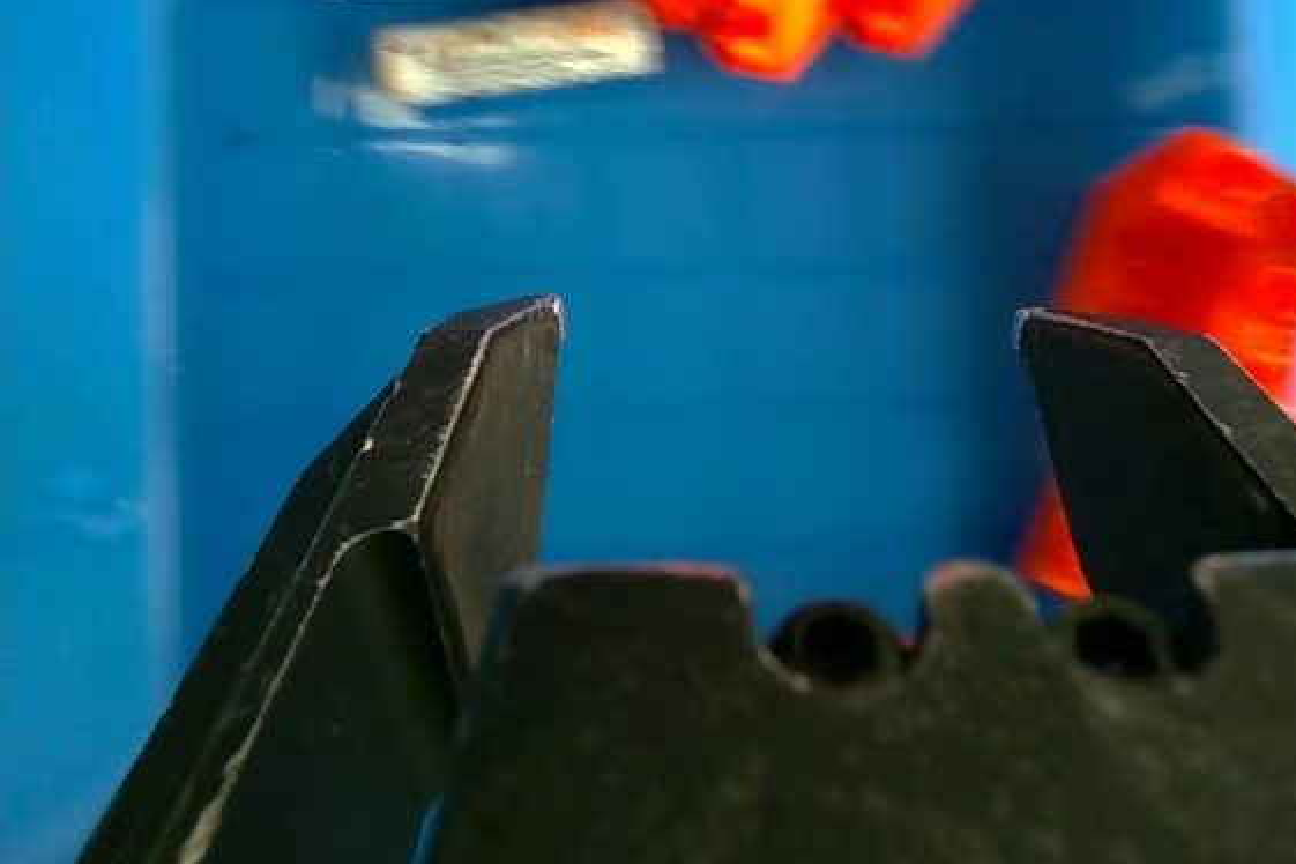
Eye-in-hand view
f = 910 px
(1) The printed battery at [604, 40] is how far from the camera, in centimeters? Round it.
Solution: About 17cm.
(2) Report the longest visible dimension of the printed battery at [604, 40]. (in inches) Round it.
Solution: About 2in.
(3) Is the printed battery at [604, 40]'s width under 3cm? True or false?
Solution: True.
